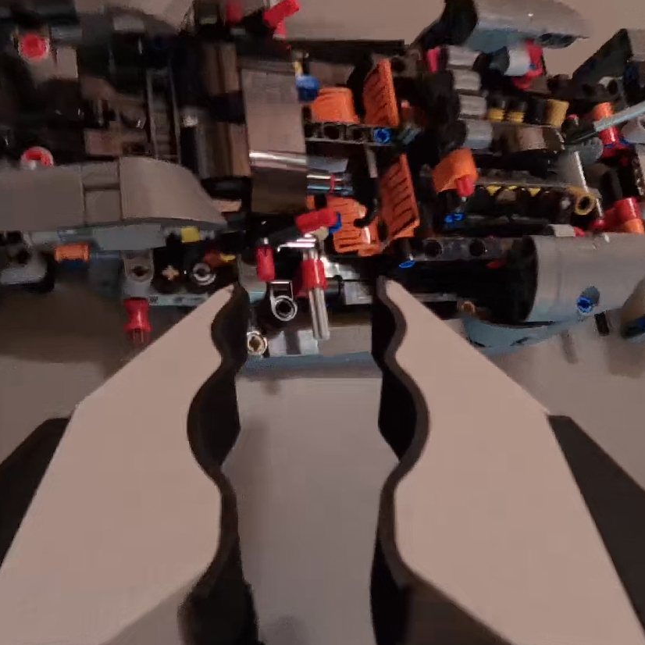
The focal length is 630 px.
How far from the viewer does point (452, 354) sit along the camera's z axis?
0.354 feet

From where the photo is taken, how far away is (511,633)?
6.3 cm

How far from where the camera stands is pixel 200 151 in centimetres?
16.5

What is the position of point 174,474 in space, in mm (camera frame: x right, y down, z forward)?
(-20, 20, 82)

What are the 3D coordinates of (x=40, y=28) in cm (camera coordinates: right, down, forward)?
(-7.2, -7.3, 16.1)

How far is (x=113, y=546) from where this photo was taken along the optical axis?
71 mm

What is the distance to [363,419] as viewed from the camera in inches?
7.86

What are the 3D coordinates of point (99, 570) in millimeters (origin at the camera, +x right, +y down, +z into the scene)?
(-25, 28, 69)

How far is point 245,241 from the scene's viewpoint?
0.565ft

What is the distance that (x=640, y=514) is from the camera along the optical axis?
7.8 centimetres

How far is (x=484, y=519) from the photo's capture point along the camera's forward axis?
77 mm

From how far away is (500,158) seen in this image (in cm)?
21.2
